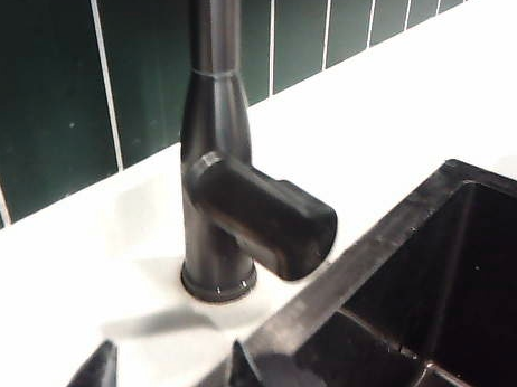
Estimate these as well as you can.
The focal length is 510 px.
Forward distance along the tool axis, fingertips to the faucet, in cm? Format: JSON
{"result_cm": 13.8}
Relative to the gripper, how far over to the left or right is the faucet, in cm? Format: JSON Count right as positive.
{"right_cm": 1.8}
